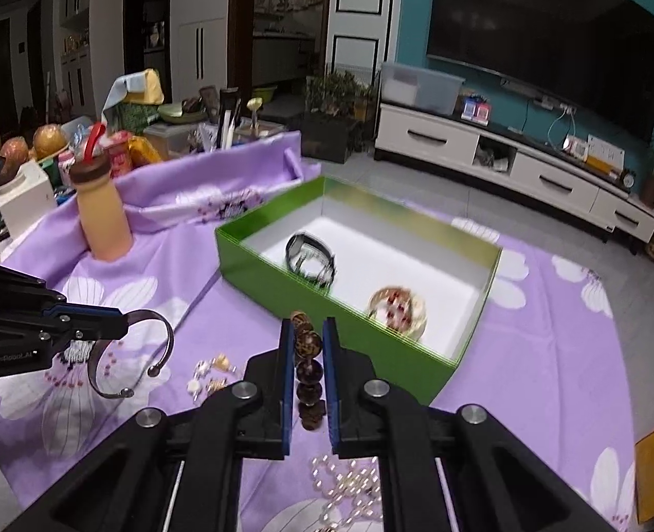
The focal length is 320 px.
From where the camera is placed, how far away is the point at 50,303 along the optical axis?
0.150 metres

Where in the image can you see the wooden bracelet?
[307, 368]

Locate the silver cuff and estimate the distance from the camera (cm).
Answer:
(129, 358), 26.6 cm

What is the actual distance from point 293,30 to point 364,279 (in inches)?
162.18

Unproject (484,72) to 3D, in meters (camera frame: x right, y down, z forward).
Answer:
(1.000, -1.174, 1.513)

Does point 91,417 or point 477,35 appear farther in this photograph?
point 477,35

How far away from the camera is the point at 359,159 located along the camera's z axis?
1877 mm

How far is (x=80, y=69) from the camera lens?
229.7cm

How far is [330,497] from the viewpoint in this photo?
0.195m

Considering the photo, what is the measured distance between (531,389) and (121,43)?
4283mm

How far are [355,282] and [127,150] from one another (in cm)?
42.7

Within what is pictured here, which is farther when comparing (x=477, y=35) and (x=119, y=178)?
(x=477, y=35)

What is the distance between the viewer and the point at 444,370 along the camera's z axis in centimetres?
22.1

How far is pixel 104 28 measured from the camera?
6.797 ft

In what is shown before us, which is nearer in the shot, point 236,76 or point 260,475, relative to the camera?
point 260,475

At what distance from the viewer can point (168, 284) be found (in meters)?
0.332

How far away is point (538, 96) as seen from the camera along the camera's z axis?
1.429 m

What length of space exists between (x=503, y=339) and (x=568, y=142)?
1.925 metres

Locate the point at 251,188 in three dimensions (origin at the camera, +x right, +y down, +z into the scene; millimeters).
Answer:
(-129, -133, 519)
